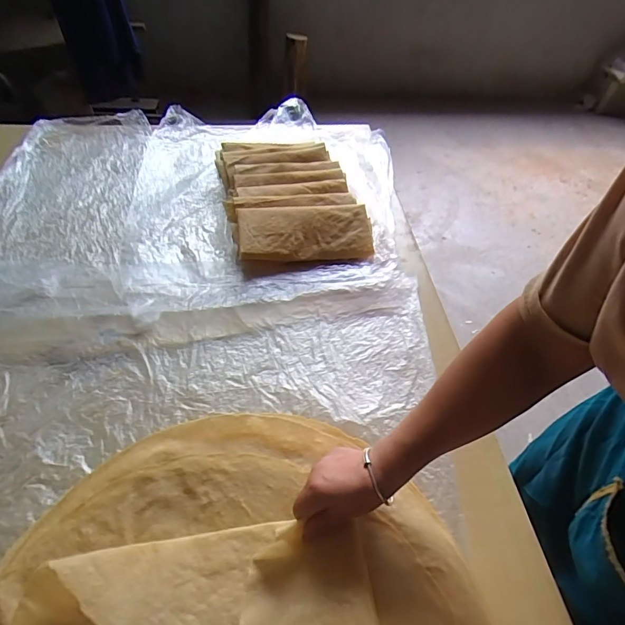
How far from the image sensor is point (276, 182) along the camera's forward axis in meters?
0.927

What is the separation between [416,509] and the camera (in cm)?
49.7

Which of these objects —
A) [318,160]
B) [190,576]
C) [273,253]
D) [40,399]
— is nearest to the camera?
[190,576]

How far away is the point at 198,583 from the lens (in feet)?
1.415

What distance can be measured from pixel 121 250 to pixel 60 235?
0.493ft

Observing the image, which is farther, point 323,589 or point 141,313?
point 141,313

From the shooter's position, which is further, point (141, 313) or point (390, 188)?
point (390, 188)

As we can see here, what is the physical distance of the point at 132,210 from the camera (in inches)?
37.15

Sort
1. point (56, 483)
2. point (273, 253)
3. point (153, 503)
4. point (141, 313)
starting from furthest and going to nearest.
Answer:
point (273, 253) → point (141, 313) → point (56, 483) → point (153, 503)

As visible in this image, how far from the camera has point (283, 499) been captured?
19.74 inches

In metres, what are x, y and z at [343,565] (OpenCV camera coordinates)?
(0.036, 0.287, 0.458)

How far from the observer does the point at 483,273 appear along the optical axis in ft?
6.424

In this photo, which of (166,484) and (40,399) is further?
(40,399)

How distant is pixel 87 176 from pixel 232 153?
1.262 ft

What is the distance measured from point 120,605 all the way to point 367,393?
0.407 meters

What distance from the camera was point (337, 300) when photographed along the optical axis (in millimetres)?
788

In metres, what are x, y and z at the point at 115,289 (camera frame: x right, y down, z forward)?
(-0.377, -0.044, 0.770)

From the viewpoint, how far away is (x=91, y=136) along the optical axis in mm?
1154

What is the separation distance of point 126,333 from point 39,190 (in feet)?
1.810

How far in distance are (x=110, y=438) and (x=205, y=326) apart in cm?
23.2

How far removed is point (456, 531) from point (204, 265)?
62.5cm

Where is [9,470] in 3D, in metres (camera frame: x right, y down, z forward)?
(-0.414, 0.216, 0.550)

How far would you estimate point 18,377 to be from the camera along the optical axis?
2.132ft
